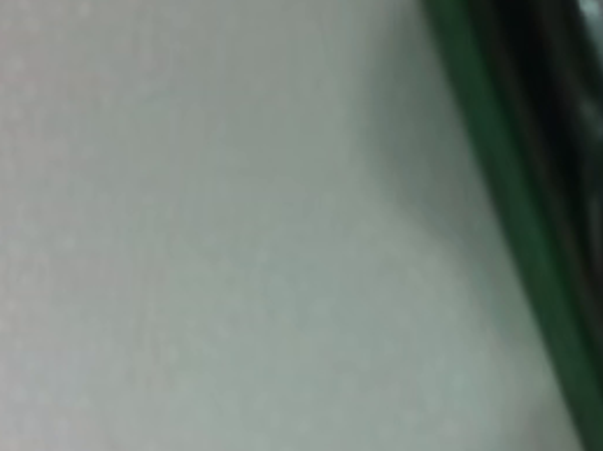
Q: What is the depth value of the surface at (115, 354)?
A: 177 mm.
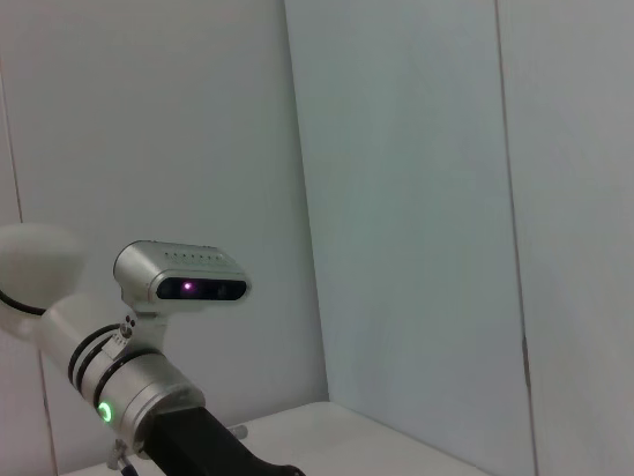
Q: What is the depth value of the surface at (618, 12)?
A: 530 mm.
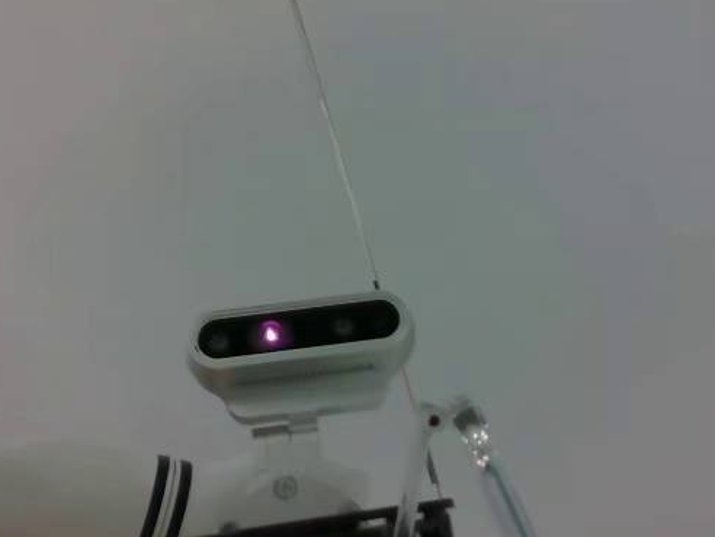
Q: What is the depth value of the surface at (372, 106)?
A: 741 mm.
